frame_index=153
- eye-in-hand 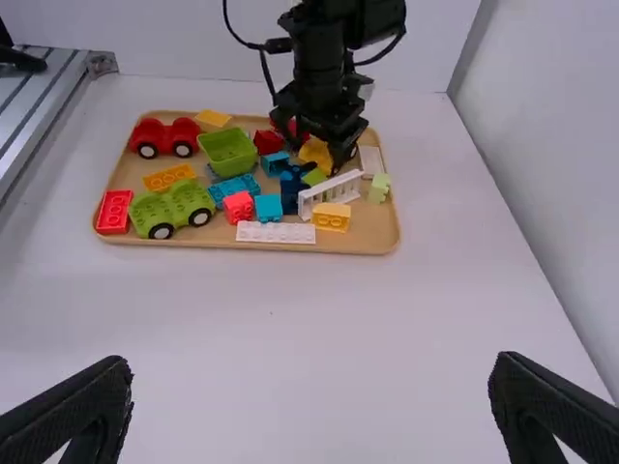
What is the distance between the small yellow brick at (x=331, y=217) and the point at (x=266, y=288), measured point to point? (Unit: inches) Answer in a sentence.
The vector from the small yellow brick at (x=331, y=217) to the point at (x=266, y=288) has a length of 4.8 in.
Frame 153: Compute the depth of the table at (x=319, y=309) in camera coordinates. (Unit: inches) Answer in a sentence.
From the lens, the table at (x=319, y=309) is about 16.4 in away.
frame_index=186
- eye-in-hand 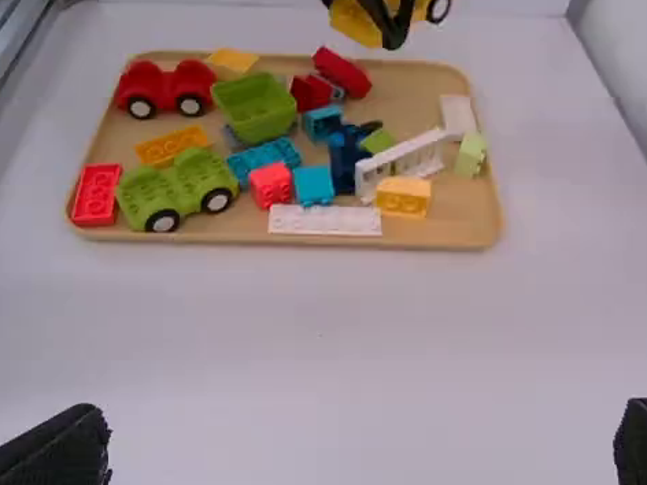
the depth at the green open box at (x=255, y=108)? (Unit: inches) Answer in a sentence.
In camera coordinates, the green open box at (x=255, y=108) has a depth of 20.9 in.
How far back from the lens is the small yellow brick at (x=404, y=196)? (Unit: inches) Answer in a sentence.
The camera is separated from the small yellow brick at (x=404, y=196) by 18.3 in.
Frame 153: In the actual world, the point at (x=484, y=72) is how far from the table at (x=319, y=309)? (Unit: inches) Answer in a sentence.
Between the point at (x=484, y=72) and the table at (x=319, y=309), the distance is 21.5 in.
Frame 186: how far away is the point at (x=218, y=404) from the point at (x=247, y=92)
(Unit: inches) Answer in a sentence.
Measured point to point, the point at (x=247, y=92) and the point at (x=218, y=404) are 11.8 in apart.
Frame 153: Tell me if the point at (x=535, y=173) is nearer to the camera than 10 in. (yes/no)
No
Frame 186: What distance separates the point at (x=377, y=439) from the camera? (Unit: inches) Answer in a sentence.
The distance between the lens and the point at (x=377, y=439) is 14.3 in.
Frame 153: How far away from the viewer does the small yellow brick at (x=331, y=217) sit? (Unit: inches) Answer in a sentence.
The small yellow brick at (x=331, y=217) lies at roughly 18.7 in from the camera.
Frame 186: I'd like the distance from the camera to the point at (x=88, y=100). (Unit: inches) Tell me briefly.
The point at (x=88, y=100) is at a depth of 22.7 in.
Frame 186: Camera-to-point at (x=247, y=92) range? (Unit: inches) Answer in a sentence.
The camera sees the point at (x=247, y=92) at a depth of 20.8 in.
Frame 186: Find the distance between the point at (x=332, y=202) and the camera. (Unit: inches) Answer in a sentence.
From the look of it, the point at (x=332, y=202) is 18.8 in from the camera.
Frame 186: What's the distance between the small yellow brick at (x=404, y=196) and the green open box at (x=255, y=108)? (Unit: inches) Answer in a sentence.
The Euclidean distance from the small yellow brick at (x=404, y=196) to the green open box at (x=255, y=108) measures 7.0 in.
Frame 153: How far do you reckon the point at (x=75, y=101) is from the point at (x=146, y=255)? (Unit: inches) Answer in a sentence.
The point at (x=75, y=101) and the point at (x=146, y=255) are 14.0 in apart.
